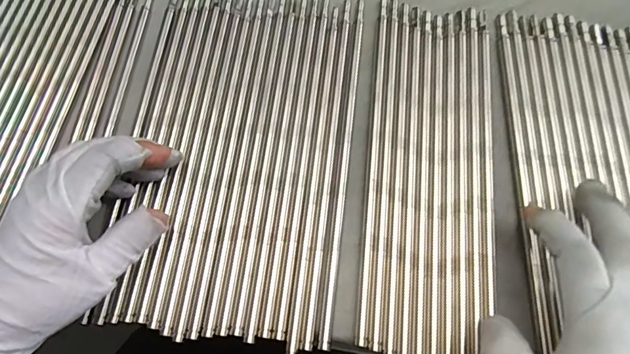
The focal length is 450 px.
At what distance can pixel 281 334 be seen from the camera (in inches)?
10.04

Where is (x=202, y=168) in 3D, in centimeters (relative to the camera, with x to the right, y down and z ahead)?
(-7.2, -0.5, 28.6)

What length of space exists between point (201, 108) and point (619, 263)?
9.77 inches

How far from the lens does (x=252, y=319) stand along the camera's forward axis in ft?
0.842

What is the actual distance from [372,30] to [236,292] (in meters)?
0.202

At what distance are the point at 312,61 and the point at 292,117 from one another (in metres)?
0.045

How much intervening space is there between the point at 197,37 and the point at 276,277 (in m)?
0.179

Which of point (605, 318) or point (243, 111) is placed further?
point (243, 111)

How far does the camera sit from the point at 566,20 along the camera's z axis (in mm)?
330

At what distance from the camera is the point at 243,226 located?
0.275 metres

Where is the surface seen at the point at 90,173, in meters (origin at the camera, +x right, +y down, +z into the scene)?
(-0.112, -0.002, 0.219)

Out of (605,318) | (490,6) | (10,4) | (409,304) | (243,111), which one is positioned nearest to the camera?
(605,318)

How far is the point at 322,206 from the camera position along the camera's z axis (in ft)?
0.918

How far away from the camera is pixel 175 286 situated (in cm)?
26.1

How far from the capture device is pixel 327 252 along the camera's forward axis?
27.1 cm

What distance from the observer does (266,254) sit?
0.884 ft

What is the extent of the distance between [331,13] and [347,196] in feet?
0.457

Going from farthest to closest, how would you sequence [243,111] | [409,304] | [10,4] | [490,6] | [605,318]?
[10,4] > [490,6] > [243,111] > [409,304] > [605,318]

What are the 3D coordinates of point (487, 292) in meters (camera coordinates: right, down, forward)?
(0.097, 0.065, 0.265)

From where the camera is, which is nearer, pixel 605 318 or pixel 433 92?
pixel 605 318

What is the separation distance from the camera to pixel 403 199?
282 millimetres

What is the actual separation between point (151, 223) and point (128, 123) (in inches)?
3.55
